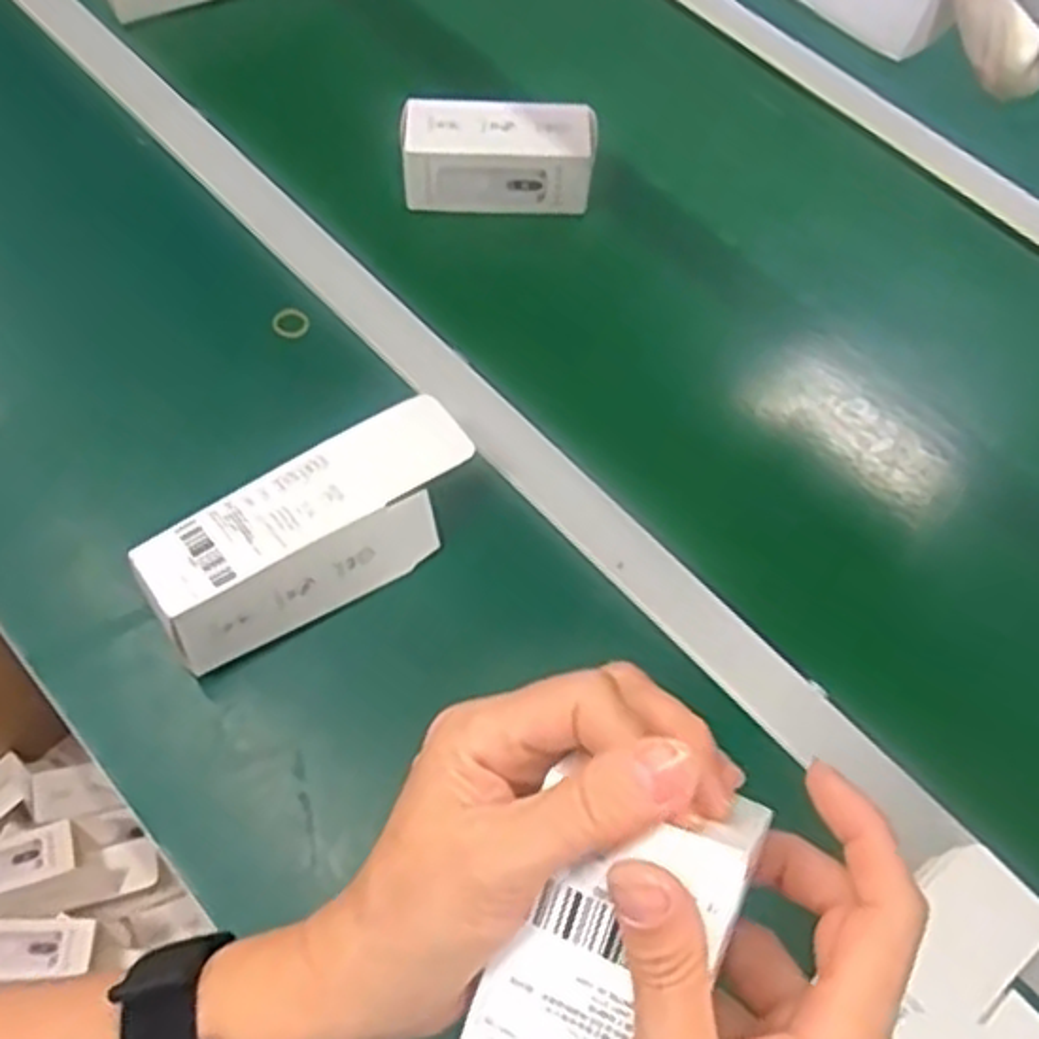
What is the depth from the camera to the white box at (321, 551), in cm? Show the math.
Edge pixels: (156, 614), (473, 444)
Actual span across the line of sight ≈ 21.3 cm
Span in pixels = √((473 − 156)² + (614 − 444)²) = 360 px
Focal length ≈ 1060 px
Distance = focal length × actual span ÷ span in pixels = 1060 × 21.3 ÷ 360 = 62.7 cm
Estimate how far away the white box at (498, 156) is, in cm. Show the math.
Edge pixels: (400, 151), (595, 157)
Actual span across the line of sight ≈ 14.8 cm
Span in pixels = √((595 − 400)² + (157 − 151)²) = 195 px
Distance = focal length × actual span ÷ span in pixels = 1060 × 14.8 ÷ 195 = 80.5 cm
